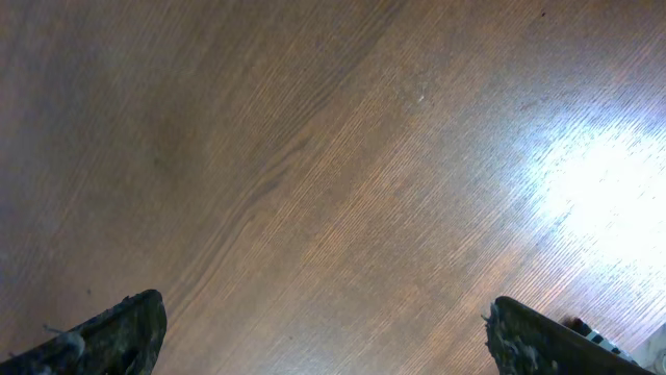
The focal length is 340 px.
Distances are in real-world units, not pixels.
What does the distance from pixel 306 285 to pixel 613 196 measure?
307 mm

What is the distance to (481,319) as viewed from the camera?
1.128 ft

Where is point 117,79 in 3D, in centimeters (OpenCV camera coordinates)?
(-22.2, -11.2, 34.9)

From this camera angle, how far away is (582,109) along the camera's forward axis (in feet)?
0.982

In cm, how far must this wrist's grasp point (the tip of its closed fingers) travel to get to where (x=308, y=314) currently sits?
29.1

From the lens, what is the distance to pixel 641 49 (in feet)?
0.939

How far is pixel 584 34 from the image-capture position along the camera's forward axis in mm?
289

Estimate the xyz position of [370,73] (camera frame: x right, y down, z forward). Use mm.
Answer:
(38, -107, 317)

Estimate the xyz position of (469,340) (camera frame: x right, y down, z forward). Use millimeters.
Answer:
(145, 159, 349)

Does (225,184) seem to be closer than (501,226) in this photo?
No

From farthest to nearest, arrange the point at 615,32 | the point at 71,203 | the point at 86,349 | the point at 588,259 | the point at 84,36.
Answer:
the point at 71,203 > the point at 84,36 > the point at 588,259 > the point at 615,32 > the point at 86,349

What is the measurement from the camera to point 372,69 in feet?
1.036

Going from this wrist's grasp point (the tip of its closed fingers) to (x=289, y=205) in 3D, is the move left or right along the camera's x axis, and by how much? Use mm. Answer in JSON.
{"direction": "left", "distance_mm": 41}

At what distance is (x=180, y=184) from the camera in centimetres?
36.0

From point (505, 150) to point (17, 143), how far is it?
1.704ft

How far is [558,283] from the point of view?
32.8 cm

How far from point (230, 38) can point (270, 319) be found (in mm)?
296

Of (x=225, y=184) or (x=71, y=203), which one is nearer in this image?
(x=225, y=184)

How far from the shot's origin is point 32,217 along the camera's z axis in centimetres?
39.0

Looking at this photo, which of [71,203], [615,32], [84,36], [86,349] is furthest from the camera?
[71,203]

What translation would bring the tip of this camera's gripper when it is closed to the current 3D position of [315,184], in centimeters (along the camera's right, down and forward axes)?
(-1.4, -3.7, 24.6)

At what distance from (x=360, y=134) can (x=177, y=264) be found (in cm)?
24.7

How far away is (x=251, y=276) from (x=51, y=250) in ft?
0.804

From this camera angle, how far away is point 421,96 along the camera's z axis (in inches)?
12.37

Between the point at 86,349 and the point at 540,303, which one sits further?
the point at 540,303

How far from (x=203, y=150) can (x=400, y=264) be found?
23.4 centimetres

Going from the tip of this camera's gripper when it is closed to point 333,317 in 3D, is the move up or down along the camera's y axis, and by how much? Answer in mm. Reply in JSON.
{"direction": "down", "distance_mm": 105}
